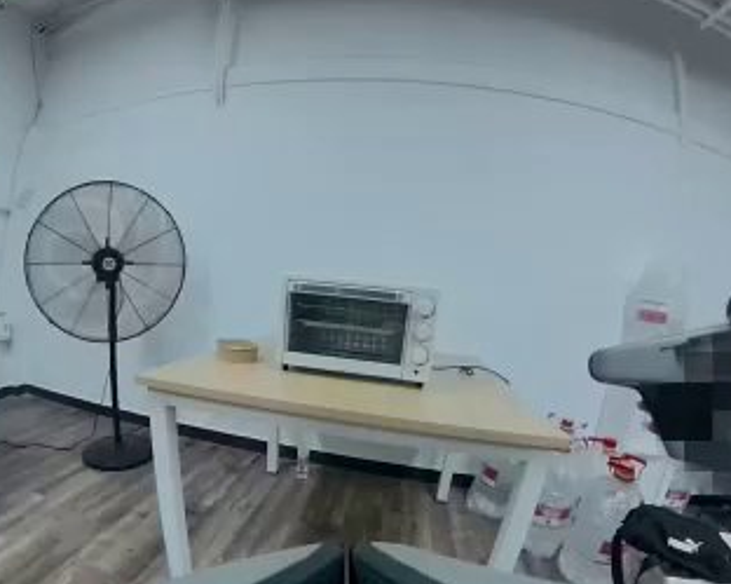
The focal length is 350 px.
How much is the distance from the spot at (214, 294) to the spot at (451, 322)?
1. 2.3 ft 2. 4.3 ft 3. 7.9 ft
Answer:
2
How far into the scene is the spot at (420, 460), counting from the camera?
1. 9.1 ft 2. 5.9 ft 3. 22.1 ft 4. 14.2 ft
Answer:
2
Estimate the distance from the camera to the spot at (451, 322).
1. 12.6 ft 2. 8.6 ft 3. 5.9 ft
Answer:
3
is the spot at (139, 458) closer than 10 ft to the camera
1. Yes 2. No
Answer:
1
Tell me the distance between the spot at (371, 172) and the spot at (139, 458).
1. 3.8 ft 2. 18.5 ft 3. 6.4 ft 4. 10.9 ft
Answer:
3
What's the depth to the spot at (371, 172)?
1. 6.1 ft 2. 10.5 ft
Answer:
1
